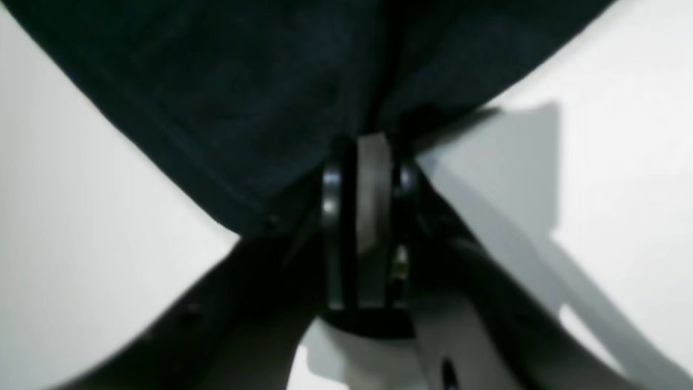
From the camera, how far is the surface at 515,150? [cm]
11.2 centimetres

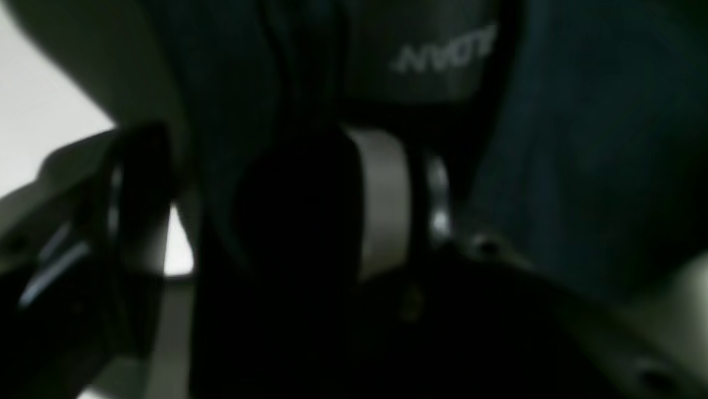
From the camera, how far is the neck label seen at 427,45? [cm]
14.0 centimetres

